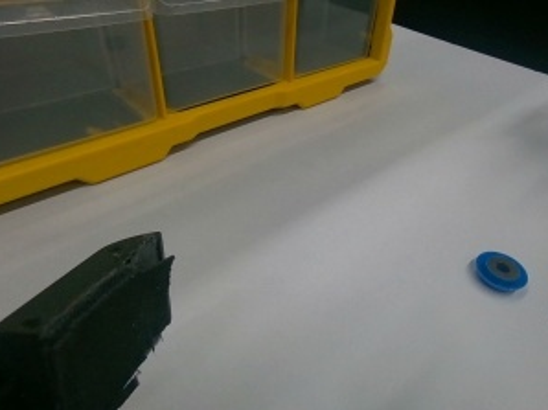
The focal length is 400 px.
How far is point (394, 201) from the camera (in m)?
0.278
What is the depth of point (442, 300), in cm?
21.6
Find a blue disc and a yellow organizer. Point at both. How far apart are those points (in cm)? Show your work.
Blue disc: pixel (499, 271), depth ~ 22.6 cm
Yellow organizer: pixel (148, 138), depth ~ 26.5 cm
Offset in the image plane ~ 23.2 cm
Depth offset = 26.5 - 22.6 = 3.9 cm
Straight-line distance = sqrt(offset in the image plane**2 + depth offset**2) = sqrt(23.2**2 + 3.9**2) = 23.5 cm
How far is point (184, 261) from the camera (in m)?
0.216
